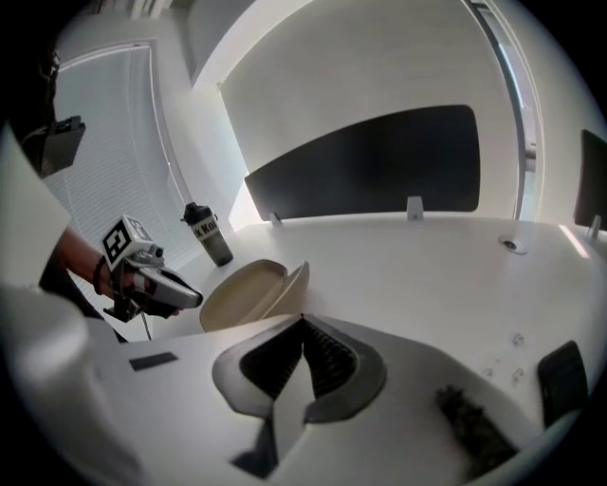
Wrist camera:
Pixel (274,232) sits 55.9 cm from the camera.
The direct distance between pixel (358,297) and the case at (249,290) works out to 18.1 cm.
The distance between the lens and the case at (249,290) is 24.0 cm.
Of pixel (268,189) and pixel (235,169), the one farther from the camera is pixel (235,169).
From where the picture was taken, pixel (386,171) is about 29.9 cm away.
